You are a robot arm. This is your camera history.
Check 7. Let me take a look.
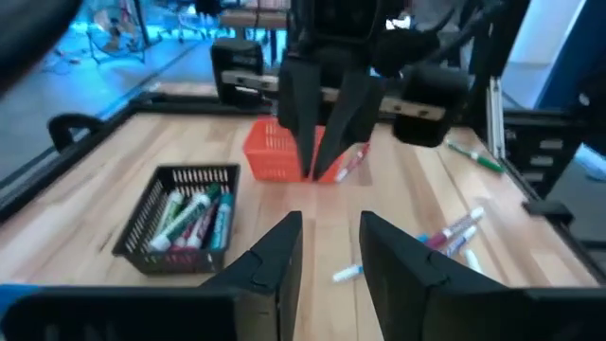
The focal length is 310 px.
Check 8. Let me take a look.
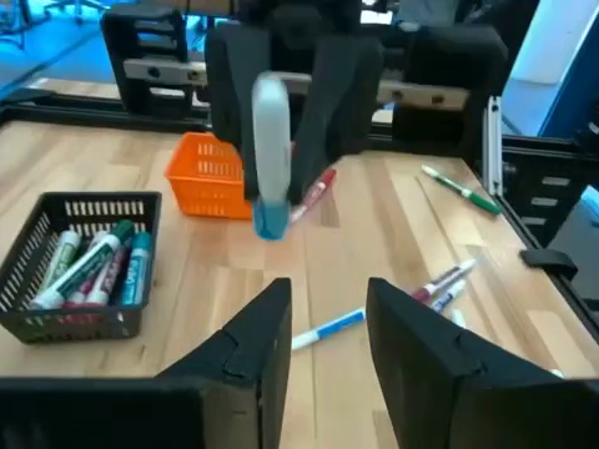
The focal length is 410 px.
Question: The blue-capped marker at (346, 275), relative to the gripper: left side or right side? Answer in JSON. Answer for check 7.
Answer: {"answer": "right"}

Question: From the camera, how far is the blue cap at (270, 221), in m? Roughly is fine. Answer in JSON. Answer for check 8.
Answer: {"answer_m": 0.16}

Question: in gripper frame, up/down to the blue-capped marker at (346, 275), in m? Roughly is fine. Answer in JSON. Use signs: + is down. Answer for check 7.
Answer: {"down_m": 0.16}

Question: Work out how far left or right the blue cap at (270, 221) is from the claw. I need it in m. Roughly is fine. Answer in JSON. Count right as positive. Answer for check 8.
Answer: {"right_m": -0.02}

